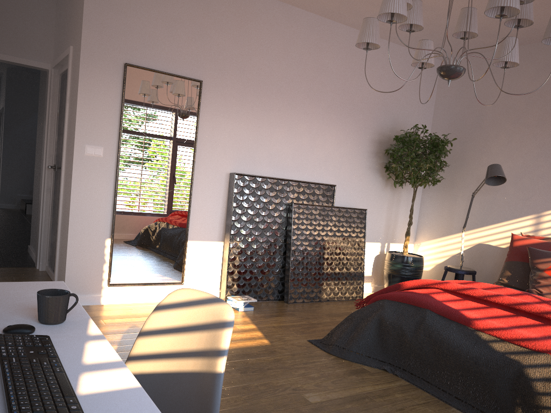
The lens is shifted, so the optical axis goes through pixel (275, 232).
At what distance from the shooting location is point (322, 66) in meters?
4.93

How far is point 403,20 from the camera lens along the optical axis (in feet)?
8.55

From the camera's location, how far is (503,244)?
510 cm

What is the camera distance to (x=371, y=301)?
12.1 feet

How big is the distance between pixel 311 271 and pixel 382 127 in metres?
1.92

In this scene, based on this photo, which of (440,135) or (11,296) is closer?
(11,296)

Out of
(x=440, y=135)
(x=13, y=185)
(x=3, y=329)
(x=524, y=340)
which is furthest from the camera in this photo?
(x=13, y=185)

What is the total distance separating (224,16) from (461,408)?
12.0ft

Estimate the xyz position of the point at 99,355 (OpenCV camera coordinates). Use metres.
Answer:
(-0.40, 0.28, 1.09)

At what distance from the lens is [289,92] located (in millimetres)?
4758

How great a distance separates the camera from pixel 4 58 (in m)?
4.63

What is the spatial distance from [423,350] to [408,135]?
2935 mm

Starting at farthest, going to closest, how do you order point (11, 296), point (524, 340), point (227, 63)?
point (227, 63) > point (524, 340) > point (11, 296)

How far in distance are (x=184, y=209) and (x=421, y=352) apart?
2375mm

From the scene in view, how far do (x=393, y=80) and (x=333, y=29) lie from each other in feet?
3.29

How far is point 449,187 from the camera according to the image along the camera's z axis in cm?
570

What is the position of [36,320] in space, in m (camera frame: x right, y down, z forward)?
(-0.64, 0.24, 1.28)

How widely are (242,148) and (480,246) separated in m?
2.88

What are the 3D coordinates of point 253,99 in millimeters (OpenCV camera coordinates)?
(-213, -1275, 4550)

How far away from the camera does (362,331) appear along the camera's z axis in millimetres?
3395

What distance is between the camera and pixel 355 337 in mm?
3415

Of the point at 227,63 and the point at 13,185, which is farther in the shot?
the point at 13,185

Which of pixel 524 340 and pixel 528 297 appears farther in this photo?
pixel 528 297
